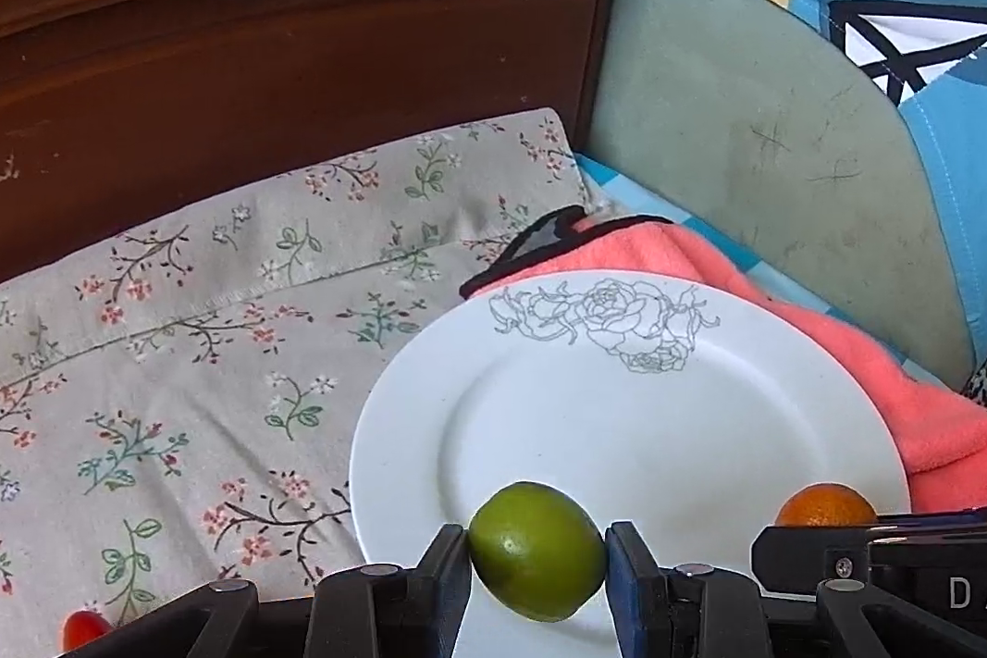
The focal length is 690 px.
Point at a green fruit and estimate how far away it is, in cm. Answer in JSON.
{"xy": [534, 546], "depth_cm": 13.6}
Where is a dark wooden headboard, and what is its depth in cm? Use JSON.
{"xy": [41, 104], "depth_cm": 23.6}
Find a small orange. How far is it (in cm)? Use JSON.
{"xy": [827, 504], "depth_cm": 18.4}
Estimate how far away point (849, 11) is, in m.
0.302
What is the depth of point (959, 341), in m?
0.332
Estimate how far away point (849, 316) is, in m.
0.374
